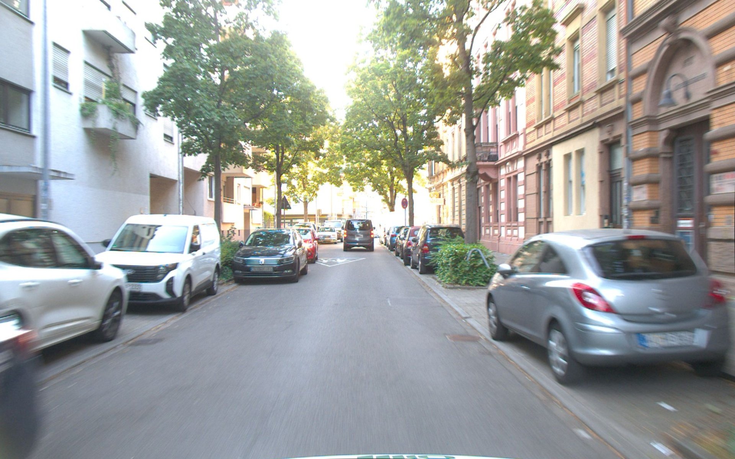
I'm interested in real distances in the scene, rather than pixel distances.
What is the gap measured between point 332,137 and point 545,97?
31.0 meters

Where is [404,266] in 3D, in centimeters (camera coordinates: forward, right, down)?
(2530, 126, 157)

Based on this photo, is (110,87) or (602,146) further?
(110,87)

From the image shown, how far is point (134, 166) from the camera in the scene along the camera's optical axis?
22.5 m

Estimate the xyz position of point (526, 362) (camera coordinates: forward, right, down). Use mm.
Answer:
(7305, 1810, 1546)

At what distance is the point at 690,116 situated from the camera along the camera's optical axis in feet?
42.8

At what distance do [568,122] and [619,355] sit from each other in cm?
1538

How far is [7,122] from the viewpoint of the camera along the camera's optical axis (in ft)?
48.3

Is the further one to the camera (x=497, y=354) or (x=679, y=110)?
(x=679, y=110)

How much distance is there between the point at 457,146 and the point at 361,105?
984 cm

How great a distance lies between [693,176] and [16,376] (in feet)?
44.8

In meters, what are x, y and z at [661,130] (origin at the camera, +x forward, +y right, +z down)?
(14.28, 6.65, -2.10)

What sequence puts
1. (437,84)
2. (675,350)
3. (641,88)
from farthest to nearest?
1. (437,84)
2. (641,88)
3. (675,350)

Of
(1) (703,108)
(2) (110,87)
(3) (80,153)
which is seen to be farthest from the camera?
(2) (110,87)

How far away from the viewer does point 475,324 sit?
10275 mm

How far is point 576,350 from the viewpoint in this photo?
233 inches

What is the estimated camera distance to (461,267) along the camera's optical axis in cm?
1581

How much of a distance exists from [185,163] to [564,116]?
17.5 metres

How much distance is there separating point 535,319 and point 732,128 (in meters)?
6.55

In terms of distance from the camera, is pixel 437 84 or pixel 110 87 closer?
pixel 437 84

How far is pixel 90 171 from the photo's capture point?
18.8 meters

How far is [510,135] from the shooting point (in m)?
26.6

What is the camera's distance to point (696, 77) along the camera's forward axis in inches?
504
